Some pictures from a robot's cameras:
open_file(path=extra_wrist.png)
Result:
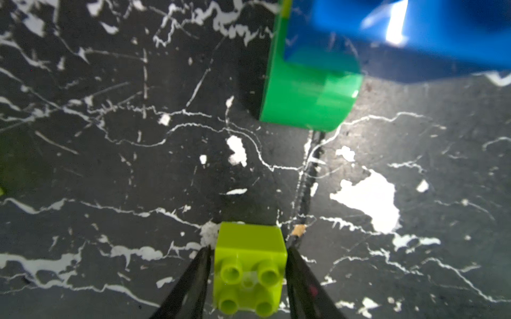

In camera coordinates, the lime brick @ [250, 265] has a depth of 7.9 centimetres.
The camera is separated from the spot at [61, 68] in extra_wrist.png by 7.7 centimetres.
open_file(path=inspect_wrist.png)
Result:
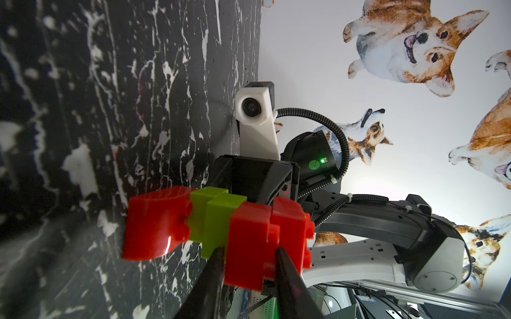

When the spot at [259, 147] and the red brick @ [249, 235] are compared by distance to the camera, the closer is the red brick @ [249, 235].
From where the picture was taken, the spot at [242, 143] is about 20.0 centimetres away.
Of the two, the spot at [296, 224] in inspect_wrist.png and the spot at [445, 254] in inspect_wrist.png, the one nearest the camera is the spot at [296, 224] in inspect_wrist.png.
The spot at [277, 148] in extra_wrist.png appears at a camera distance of 8.6 centimetres.
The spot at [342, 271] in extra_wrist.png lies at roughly 10.3 centimetres from the camera.
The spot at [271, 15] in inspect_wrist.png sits 52.2 centimetres from the camera.
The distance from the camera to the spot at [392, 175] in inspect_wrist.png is 59.4 centimetres.
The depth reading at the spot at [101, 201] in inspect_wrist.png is 7.6 centimetres.
